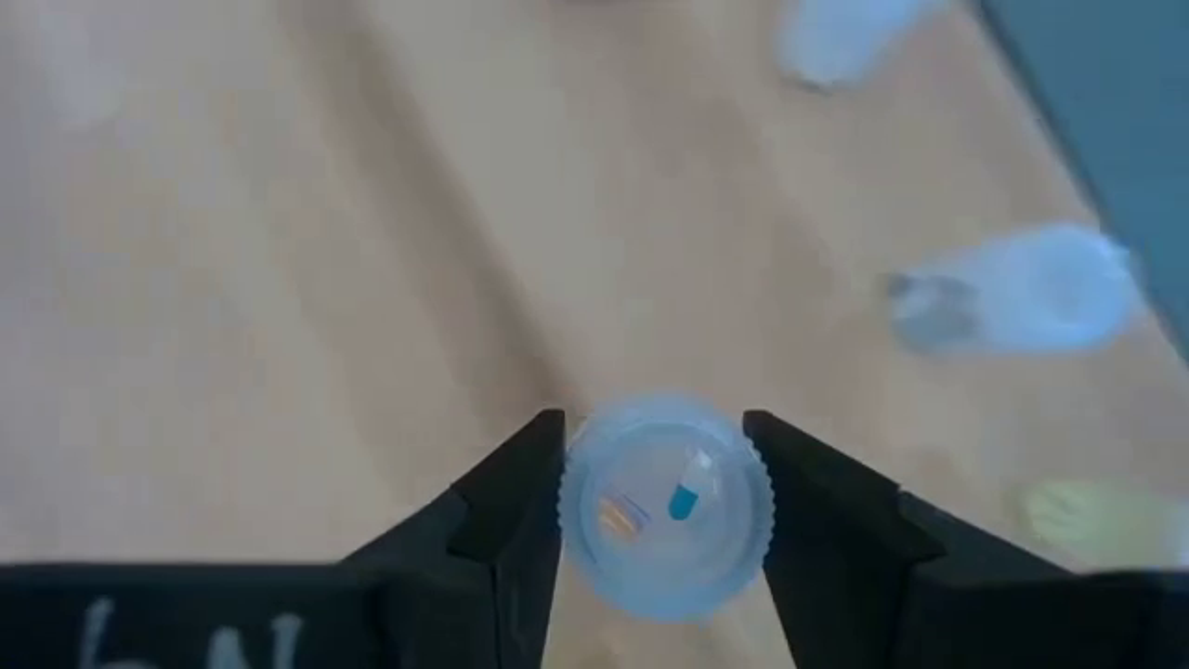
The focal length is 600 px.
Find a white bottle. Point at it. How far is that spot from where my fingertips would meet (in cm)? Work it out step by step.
Where the fingertips would meet: pixel (646, 430), depth: about 10.9 cm
White bottle: pixel (1033, 294), depth: about 15.1 cm
Ahead = object depth - fingertip depth = 15.1 - 10.9 = 4.2 cm
Right of the fingertips: about 10.3 cm
Down from the fingertips: about -2.7 cm
Total distance = sqrt(ahead^2 + right^2 + down^2) = sqrt(4.2^2 + 10.3^2 + (-2.7)^2) = 11.4 cm
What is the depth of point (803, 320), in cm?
20.5
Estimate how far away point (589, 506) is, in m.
0.091
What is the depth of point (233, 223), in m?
0.249
